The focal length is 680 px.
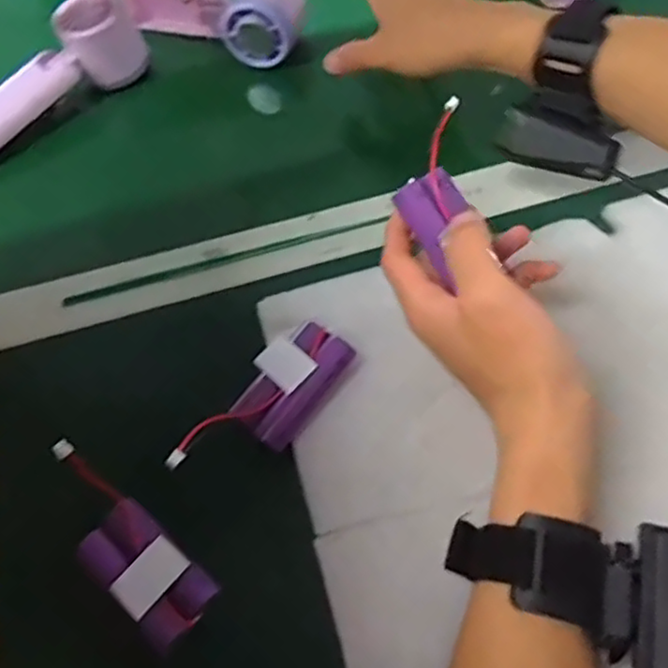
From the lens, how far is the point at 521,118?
0.39m

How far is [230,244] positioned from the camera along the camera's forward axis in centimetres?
44.0

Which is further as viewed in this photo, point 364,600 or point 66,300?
point 66,300

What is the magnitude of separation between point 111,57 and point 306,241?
0.745ft

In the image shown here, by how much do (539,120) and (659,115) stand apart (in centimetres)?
6.5

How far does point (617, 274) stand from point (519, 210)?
76mm

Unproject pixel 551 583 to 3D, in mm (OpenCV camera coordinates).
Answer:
(80, 91, 256)

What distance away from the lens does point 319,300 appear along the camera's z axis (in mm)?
395

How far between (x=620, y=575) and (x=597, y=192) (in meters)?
0.24

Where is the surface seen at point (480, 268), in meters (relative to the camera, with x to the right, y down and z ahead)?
(0.062, -0.028, 0.287)

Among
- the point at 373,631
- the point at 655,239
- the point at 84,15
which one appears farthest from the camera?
the point at 84,15

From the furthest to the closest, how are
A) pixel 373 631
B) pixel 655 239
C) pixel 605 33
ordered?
1. pixel 655 239
2. pixel 605 33
3. pixel 373 631

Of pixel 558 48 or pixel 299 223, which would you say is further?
pixel 299 223

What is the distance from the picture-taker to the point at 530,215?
0.43m

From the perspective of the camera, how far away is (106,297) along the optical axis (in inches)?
16.49

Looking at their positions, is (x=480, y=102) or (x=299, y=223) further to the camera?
(x=480, y=102)

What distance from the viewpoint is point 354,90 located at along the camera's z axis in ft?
1.81

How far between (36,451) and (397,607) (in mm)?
237

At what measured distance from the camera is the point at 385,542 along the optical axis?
321 millimetres

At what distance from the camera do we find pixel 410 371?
1.222 ft

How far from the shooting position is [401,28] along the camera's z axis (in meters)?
0.43

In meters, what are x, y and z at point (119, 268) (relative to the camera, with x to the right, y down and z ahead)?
(-0.136, -0.042, 0.432)

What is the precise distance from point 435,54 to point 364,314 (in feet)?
0.56
